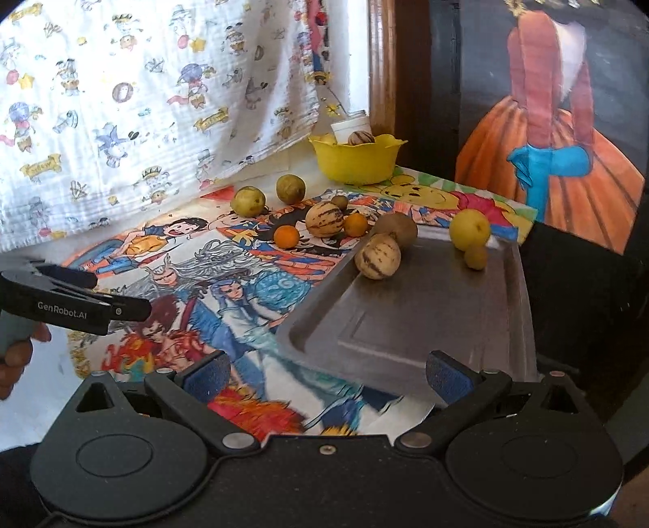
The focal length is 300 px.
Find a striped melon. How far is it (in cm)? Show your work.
Location: (325, 218)
Edges: (304, 220), (343, 220)
Size in the image = 343 - 304 = 39 px
Physical size: about 5.1 cm
Distance from the camera = focal length * physical size / size in the image = 300 * 5.1 / 39 = 39.2 cm
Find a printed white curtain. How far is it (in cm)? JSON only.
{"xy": [142, 102], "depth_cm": 34.3}
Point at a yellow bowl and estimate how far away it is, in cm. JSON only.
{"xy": [357, 158], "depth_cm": 56.3}
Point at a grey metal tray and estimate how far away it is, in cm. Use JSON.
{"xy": [426, 320], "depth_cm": 26.2}
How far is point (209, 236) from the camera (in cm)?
40.8
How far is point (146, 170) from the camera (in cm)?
39.9
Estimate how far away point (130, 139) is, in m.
0.358
